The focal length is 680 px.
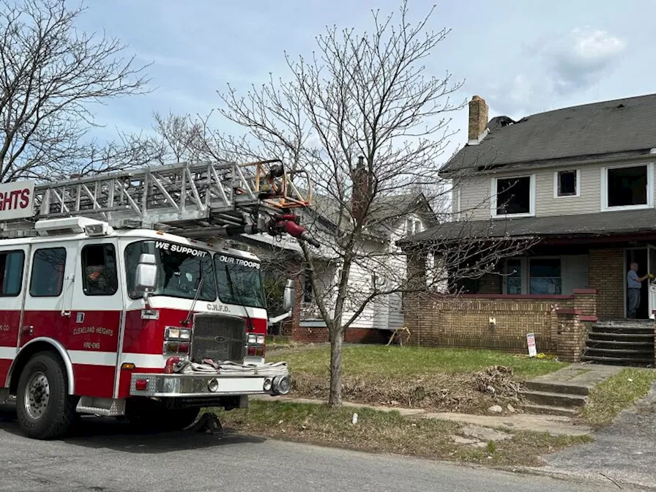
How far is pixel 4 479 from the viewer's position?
5.98 metres

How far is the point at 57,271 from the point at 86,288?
639 mm

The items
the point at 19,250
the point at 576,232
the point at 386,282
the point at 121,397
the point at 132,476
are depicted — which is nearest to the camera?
the point at 132,476

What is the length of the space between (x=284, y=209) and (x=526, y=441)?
4.09 m

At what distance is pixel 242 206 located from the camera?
7.88 metres

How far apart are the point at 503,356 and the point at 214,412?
23.9 ft

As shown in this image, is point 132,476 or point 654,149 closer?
point 132,476

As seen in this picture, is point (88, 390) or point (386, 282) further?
point (386, 282)

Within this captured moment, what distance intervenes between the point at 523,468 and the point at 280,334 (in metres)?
15.8

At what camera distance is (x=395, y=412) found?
9.56 m

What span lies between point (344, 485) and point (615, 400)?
5897 millimetres

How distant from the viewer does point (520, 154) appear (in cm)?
2030

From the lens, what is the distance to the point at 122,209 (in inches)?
344

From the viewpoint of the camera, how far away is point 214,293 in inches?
321

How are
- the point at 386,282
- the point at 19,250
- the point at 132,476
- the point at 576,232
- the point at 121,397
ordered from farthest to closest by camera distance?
the point at 576,232 → the point at 386,282 → the point at 19,250 → the point at 121,397 → the point at 132,476

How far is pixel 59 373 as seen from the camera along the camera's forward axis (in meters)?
7.83

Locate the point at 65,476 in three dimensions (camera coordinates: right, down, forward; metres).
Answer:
(-2.37, 2.08, 6.12)

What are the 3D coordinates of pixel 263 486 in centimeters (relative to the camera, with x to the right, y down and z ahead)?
(-57, 211, 595)

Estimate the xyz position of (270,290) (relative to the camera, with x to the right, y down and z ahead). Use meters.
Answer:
(-1.31, 1.01, 15.40)

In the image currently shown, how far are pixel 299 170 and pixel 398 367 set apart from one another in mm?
5319

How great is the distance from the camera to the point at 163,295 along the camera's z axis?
7.50 metres

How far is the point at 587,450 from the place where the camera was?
7.78 meters

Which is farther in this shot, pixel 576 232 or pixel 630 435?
pixel 576 232
